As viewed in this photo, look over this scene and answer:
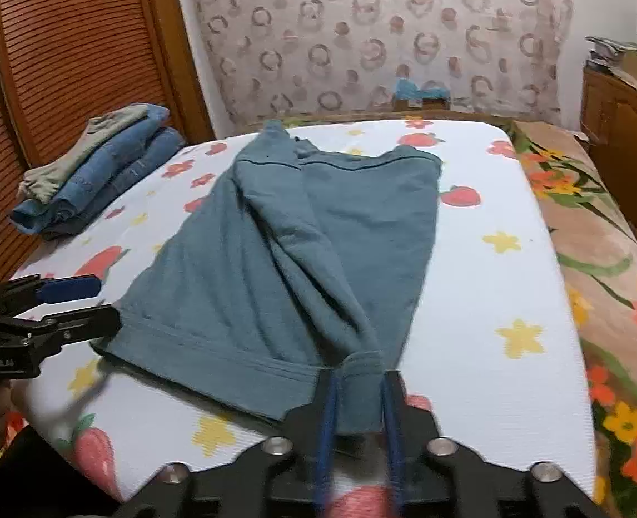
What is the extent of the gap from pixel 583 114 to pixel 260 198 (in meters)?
2.091

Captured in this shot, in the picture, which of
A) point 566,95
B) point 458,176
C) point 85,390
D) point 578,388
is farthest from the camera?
point 566,95

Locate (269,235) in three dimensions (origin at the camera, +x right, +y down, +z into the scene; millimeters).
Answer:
(-32, -16, 233)

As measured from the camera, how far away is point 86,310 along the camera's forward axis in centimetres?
16.9

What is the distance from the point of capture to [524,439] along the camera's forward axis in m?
0.112

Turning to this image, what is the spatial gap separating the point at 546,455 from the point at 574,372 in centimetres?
4.7

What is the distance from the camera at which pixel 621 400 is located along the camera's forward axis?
0.297 meters

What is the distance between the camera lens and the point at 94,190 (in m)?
0.400

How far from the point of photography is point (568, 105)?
4.850ft

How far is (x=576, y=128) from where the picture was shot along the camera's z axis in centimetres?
152.9

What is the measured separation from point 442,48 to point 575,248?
1545mm

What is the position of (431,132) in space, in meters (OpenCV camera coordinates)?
(0.142, -0.168, 0.424)

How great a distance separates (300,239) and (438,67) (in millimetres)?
1897

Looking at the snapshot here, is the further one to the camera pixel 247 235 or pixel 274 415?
pixel 247 235

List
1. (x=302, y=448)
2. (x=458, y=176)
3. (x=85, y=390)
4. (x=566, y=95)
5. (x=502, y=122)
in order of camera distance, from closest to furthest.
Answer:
1. (x=302, y=448)
2. (x=85, y=390)
3. (x=458, y=176)
4. (x=502, y=122)
5. (x=566, y=95)

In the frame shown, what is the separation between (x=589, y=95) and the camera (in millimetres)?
1334

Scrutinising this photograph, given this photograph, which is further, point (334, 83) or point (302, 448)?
point (334, 83)

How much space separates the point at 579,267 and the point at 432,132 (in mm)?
363

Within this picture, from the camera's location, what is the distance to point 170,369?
16.9 cm

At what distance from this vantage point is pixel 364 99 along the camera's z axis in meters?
1.898

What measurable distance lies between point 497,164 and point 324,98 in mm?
1842

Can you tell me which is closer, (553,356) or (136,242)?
(553,356)

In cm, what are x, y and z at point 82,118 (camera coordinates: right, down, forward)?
(-72.0, -44.2, 83.0)
